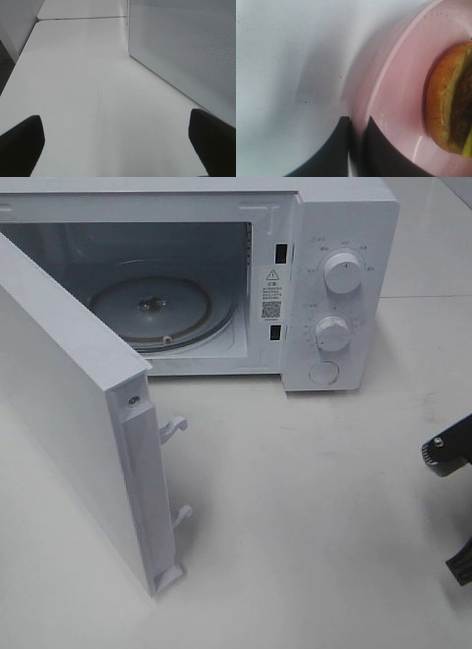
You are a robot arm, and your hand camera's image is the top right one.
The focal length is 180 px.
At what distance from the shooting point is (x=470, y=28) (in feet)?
0.524

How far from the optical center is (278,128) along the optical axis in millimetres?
131

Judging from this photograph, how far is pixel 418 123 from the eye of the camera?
0.161 meters

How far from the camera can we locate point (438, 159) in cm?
17.0

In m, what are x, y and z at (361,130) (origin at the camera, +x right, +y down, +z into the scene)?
(0.004, 0.026, 0.100)

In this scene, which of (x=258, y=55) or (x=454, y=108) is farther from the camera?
(x=454, y=108)

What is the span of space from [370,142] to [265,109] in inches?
3.11

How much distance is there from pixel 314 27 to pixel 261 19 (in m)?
0.035

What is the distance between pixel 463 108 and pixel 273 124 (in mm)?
137

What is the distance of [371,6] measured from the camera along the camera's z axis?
163 millimetres

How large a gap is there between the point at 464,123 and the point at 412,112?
1.47 inches

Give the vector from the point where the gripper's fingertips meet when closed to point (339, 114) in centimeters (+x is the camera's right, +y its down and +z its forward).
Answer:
(-1.2, -0.4, 3.5)

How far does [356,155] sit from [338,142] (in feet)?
0.066

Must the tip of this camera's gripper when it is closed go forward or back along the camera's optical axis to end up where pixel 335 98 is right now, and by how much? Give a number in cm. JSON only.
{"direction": "forward", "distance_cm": 3.2}

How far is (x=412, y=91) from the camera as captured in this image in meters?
0.152

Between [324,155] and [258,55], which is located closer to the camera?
[324,155]

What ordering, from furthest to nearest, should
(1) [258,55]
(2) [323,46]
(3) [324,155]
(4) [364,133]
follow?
(2) [323,46]
(1) [258,55]
(4) [364,133]
(3) [324,155]

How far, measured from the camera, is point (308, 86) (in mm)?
140

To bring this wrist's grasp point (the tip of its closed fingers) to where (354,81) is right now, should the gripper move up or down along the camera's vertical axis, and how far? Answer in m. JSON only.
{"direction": "up", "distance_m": 0.031}

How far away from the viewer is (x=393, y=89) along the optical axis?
0.140 metres

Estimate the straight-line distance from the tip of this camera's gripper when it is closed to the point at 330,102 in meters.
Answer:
0.038

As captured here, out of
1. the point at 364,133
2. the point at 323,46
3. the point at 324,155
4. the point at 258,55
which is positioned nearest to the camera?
the point at 324,155

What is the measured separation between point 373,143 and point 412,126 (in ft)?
0.274

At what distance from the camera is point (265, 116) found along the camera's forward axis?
0.126 meters

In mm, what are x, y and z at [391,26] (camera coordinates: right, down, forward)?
(35, -53, 177)

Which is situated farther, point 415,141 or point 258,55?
point 415,141

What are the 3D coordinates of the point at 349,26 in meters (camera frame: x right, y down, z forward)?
(-0.003, -0.046, 0.154)
